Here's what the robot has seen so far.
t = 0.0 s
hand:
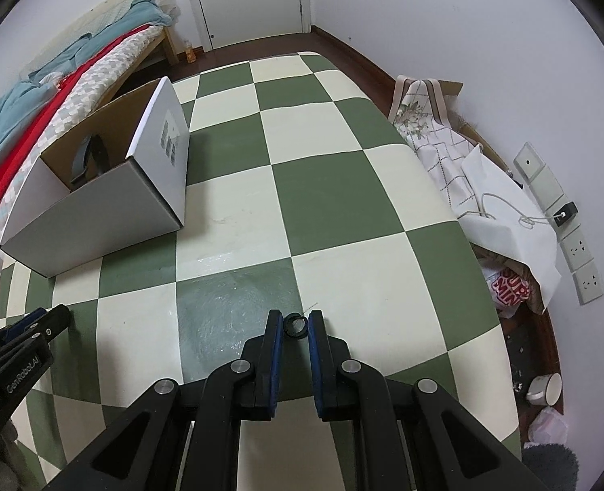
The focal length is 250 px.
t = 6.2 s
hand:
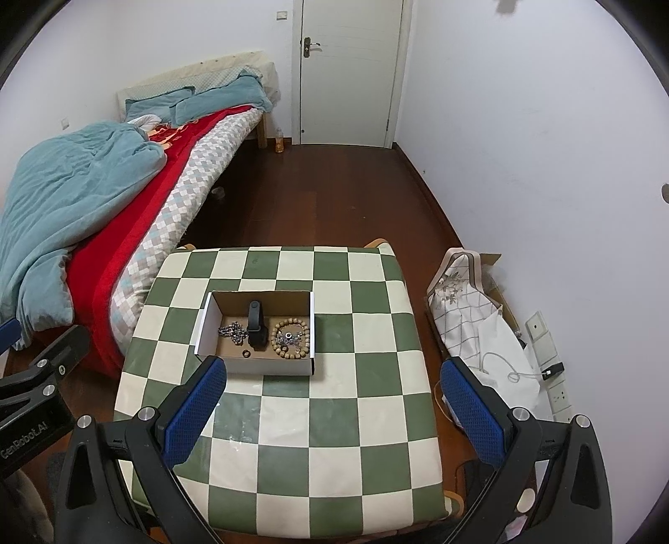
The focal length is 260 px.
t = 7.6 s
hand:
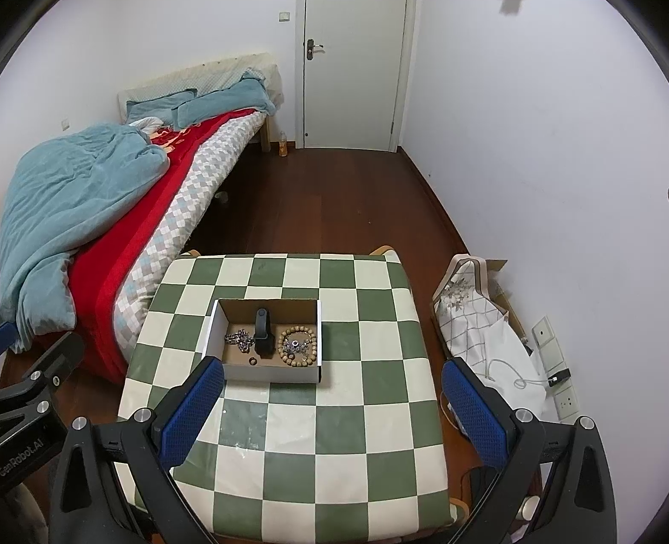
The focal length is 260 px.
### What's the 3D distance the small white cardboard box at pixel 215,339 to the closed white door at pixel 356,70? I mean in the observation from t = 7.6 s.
About 86.8 inches

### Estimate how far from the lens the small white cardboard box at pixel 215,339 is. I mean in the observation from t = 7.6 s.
About 15.3 inches

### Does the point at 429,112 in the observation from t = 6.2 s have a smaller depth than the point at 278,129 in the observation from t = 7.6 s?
Yes

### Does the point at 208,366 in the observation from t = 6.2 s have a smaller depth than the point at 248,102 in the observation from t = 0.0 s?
Yes

